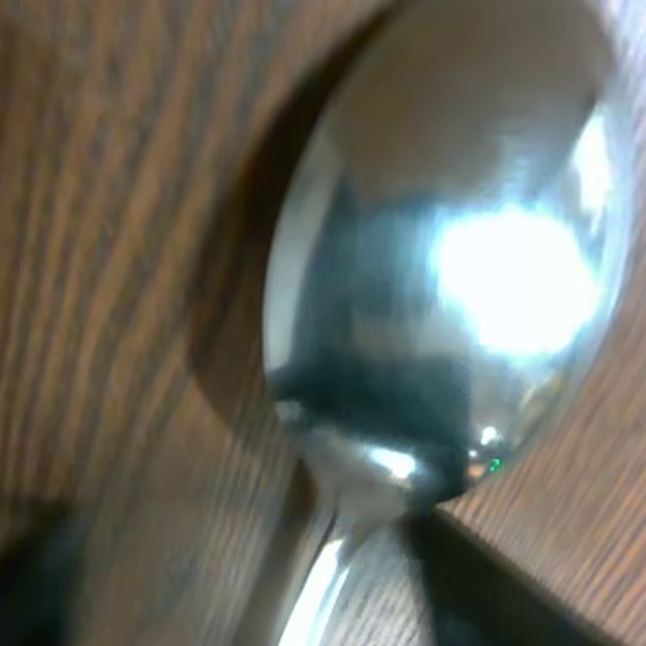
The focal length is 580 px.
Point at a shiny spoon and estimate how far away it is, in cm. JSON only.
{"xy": [451, 252], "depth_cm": 6.7}
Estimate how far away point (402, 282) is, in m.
0.068
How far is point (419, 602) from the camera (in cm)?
9.3
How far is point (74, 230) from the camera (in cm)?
7.5
